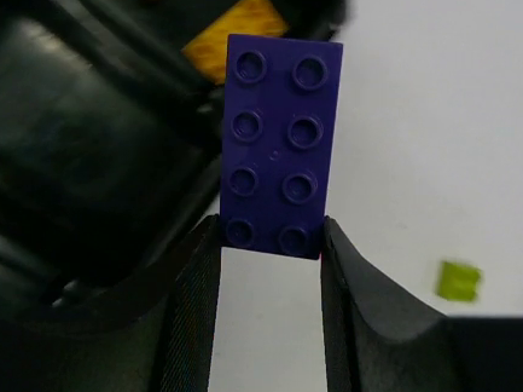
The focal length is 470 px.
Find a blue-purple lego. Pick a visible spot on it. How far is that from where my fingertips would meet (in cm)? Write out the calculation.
Where the fingertips would meet: at (271, 225), depth ≈ 14.9 cm
Blue-purple lego: at (278, 148), depth ≈ 13.0 cm
Forward = object depth - fingertip depth = 13.0 - 14.9 = -1.9 cm
Right of the fingertips ≈ 0.3 cm
Down from the fingertips ≈ -2.3 cm
Total distance = √(forward² + right² + down²) = √((-1.9)² + 0.3² + (-2.3)²) = 3.0 cm
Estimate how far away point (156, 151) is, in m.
0.317
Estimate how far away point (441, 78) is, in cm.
41.9
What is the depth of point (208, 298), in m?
0.122
